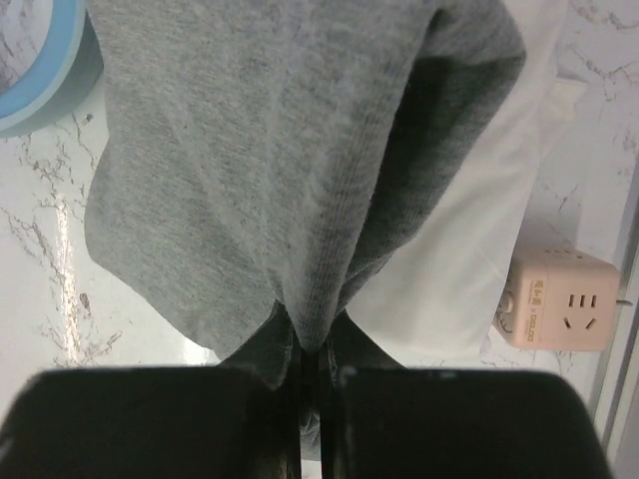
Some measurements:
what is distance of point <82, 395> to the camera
Estimated at 1.3 in.
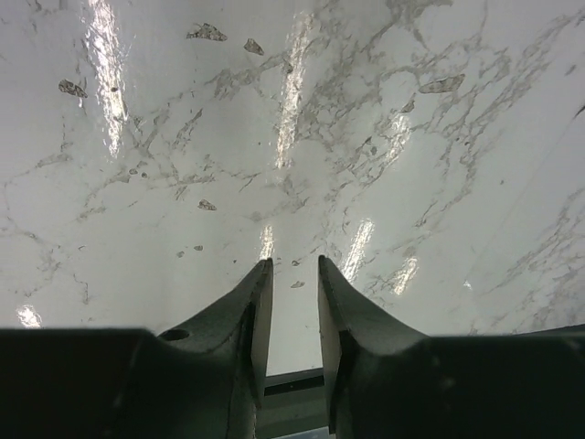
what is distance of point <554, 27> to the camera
Estimated at 7.6 in.
